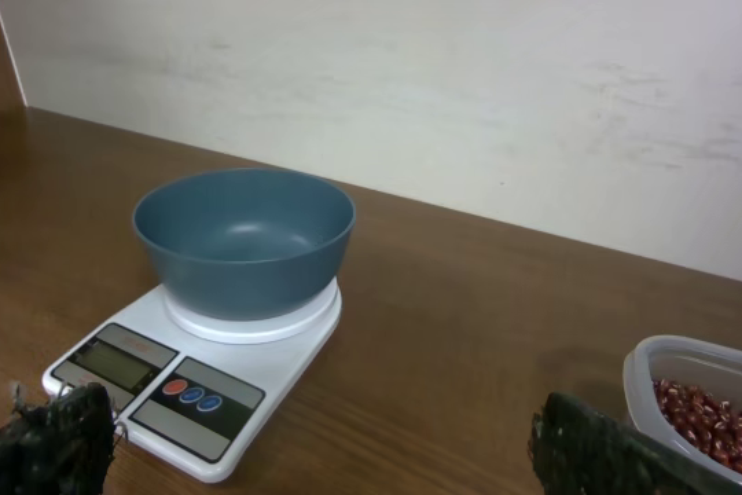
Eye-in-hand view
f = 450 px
The bowl at (243, 228) sits 42.4 centimeters from the camera.
Measured across, the bowl at (243, 228) comes to 13.4 centimeters.
The distance of the scale at (198, 373) from the bowl at (243, 228) is about 15.8 centimeters.
